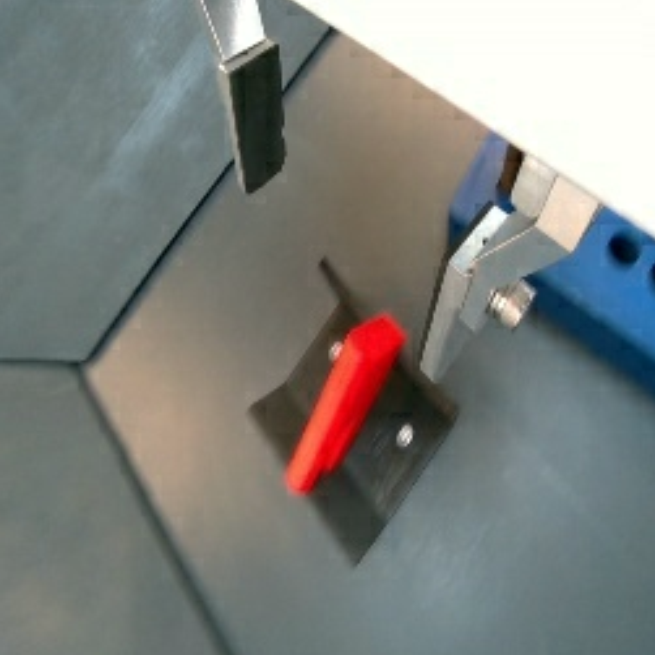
Find the distance between the spot at <204, 92> and the spot at <510, 596>. Report lengths in cm.
41.2
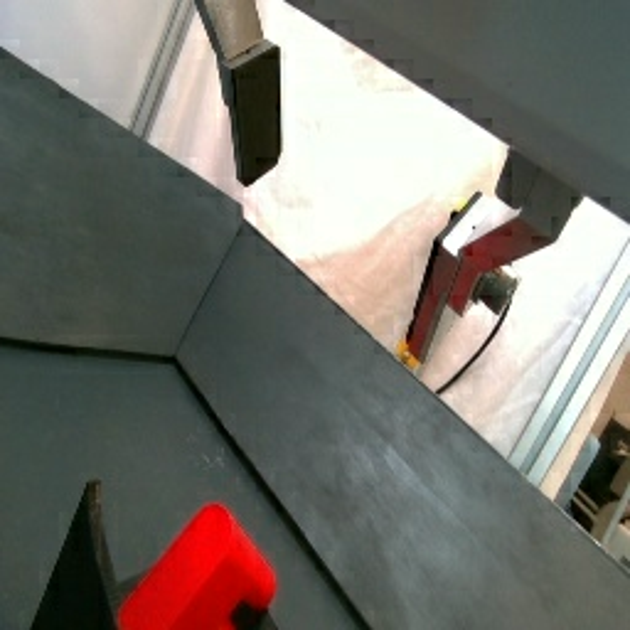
Find the distance between the spot at <370, 456> and the spot at <532, 382>. Report lengths in cm.
23.8
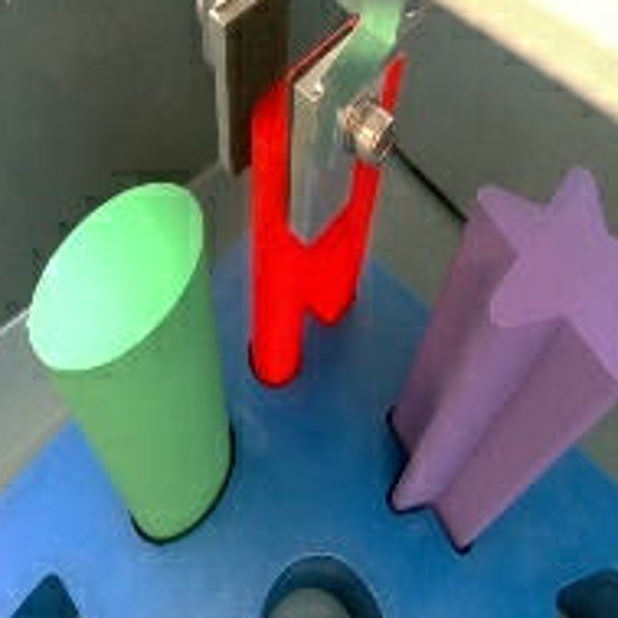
Find the distance between the spot at <407, 282> and the spot at <282, 53>. Report lengths in cm.
16.9
